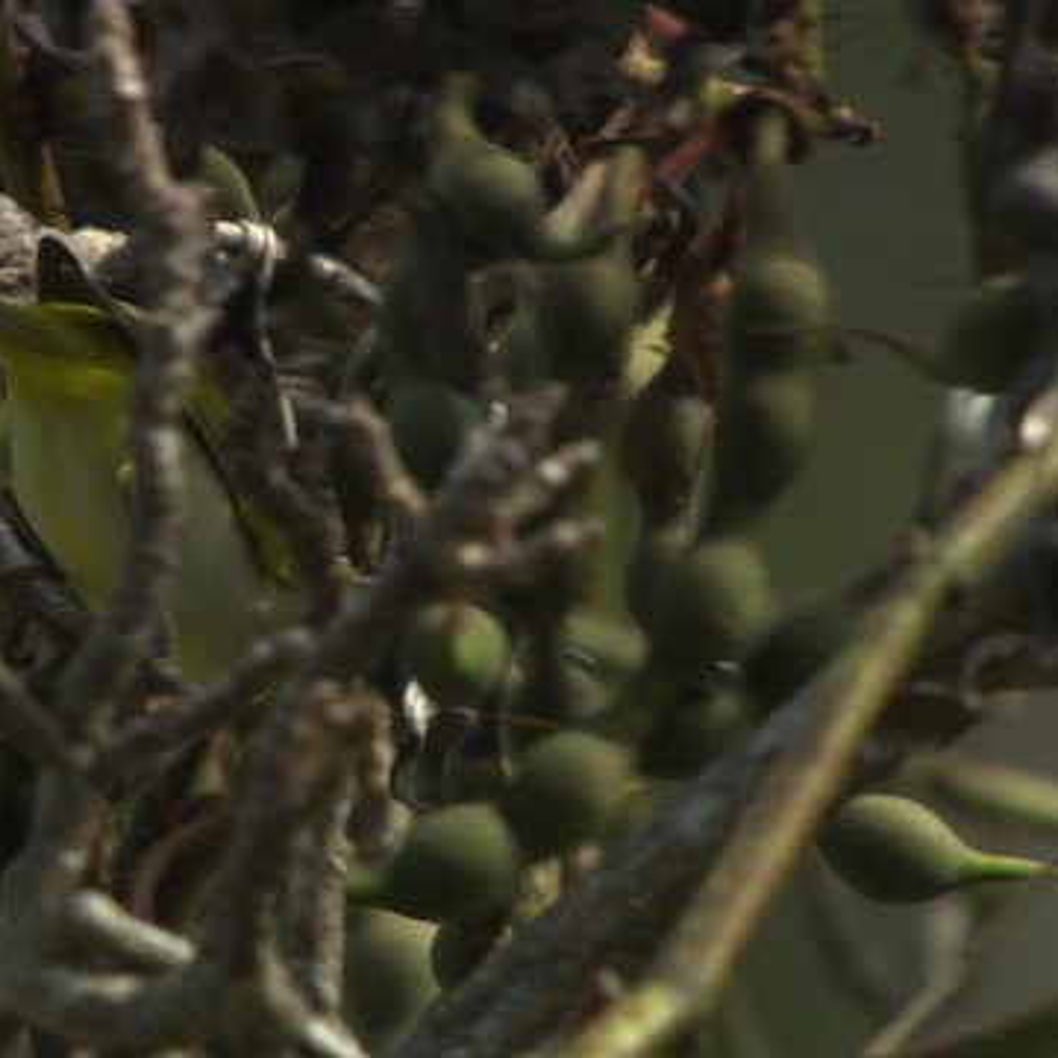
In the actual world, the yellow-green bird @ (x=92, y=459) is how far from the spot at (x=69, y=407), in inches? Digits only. 0.5
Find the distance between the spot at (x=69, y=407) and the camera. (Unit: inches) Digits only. 40.4
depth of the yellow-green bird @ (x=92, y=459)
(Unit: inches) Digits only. 40.6
